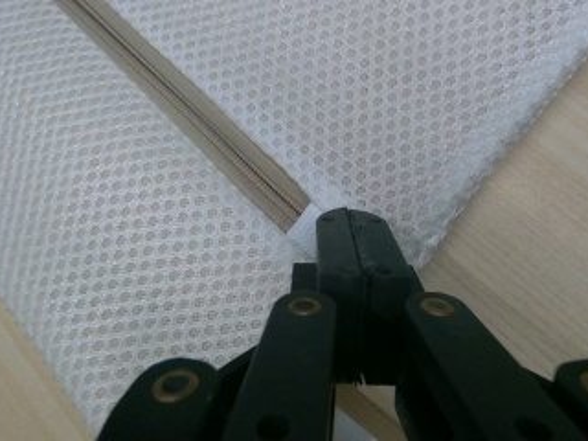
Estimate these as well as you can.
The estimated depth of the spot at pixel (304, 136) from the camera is 11.8 cm.
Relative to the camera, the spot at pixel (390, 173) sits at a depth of 10.8 cm.
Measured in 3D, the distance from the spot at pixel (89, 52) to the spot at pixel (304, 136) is 8.1 cm.
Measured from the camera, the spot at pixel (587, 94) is 10.6 cm away.
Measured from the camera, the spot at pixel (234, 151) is 12.3 cm away.
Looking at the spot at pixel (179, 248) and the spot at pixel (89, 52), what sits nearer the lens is the spot at pixel (179, 248).
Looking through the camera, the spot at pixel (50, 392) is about 12.3 cm away.
